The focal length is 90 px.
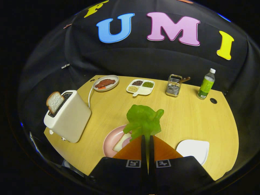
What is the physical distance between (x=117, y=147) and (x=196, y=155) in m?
0.282

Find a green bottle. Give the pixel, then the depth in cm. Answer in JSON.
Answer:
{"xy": [206, 84], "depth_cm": 33.3}

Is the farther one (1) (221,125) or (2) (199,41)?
(2) (199,41)

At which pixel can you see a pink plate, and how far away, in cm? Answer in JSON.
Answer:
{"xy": [109, 142], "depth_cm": 27.6}

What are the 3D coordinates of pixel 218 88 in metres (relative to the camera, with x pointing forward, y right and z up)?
(0.503, 0.783, 0.109)

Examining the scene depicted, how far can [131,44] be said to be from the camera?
0.542m

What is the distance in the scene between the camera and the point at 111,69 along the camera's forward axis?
2.493ft

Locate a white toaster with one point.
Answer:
[67, 116]

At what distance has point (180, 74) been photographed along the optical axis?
0.573 metres

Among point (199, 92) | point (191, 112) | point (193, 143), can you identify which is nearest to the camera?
point (193, 143)

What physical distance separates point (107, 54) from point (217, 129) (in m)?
0.940

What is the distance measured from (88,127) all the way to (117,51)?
0.629 meters

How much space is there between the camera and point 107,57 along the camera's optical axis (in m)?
0.683

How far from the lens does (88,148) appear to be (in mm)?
279

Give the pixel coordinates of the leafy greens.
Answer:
[143,121]

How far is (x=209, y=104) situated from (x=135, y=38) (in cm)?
69.4

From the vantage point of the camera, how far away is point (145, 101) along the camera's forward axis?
17.76 inches

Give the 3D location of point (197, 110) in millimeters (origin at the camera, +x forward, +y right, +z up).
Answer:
(347, 336, -73)

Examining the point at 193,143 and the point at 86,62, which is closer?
the point at 193,143

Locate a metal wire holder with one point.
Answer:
(173, 86)

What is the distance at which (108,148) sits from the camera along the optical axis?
257 millimetres

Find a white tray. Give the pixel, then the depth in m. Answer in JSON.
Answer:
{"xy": [193, 150], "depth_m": 0.198}

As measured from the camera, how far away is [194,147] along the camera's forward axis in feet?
0.678
